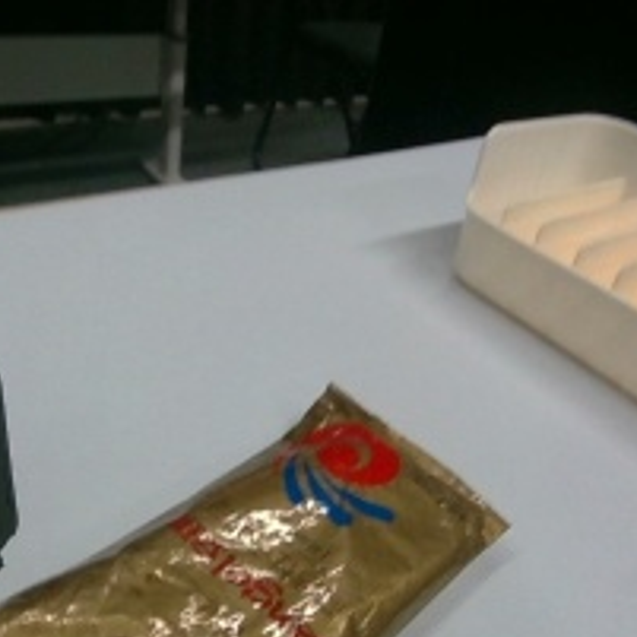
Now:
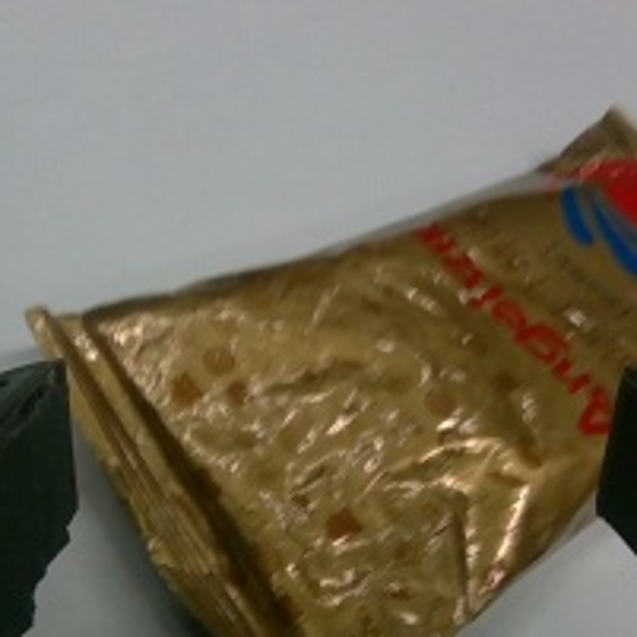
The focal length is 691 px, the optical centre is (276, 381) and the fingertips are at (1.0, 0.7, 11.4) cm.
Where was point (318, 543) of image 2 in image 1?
out of view
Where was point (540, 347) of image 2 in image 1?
[260, 596]
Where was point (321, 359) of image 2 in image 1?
out of view
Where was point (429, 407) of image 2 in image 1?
out of view
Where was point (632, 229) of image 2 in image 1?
[336, 484]
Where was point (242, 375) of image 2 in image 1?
out of view
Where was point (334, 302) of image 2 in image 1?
[109, 594]
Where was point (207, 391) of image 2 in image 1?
out of view
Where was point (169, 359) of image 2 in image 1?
out of view
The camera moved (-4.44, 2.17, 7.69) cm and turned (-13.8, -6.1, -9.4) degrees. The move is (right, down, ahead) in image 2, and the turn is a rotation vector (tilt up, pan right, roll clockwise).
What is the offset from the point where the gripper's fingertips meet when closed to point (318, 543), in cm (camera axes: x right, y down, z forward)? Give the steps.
In image 1: out of view, so can't triangulate
Depth by eye ≈ 11.6 cm
Right of the camera = (x − centre x) × depth ÷ focal length = (318 − 276) × 11.6 ÷ 691 = 0.7 cm
Down from the camera = (y − centre y) × depth ÷ focal length = (543 − 381) × 11.6 ÷ 691 = 2.7 cm
From the fingertips = (right, down, depth) − fingertips = (0.7, 2.7, 11.6) − (1.0, 0.7, 11.4) = (-0.3, 2.0, 0.2) cm
Between the fingers? no
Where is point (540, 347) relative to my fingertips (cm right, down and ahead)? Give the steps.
In image 1: (260, 596)
Lens distortion: small
Corrected for the turn = (260, 596) rotated by (13.8, 6.1, 9.4) degrees = (313, 424)
Parallax in x = 313 − 540 = -227 px
Pixels from centre = 313 − 276 = 37 px
Depth = (focal length × move right − pixels from centre × move ahead) ÷ parallax = (691 × (-4.44) − 37 × 7.69) ÷ (-227) = (-3068.04 − 284.53) ÷ (-227) = -3352.57 ÷ (-227) = 14.8 cm
Right of the camera = (x − centre x) × depth ÷ focal length = (540 − 276) × 14.8 ÷ 691 = 5.7 cm
Down from the camera = (y − centre y) × depth ÷ focal length = (347 − 381) × 14.8 ÷ 691 = -0.7 cm
From the fingertips = (right, down, depth) − fingertips = (5.7, -0.7, 14.8) − (1.0, 0.7, 11.4) = (4.7, -1.4, 3.4) cm
Between the fingers? no
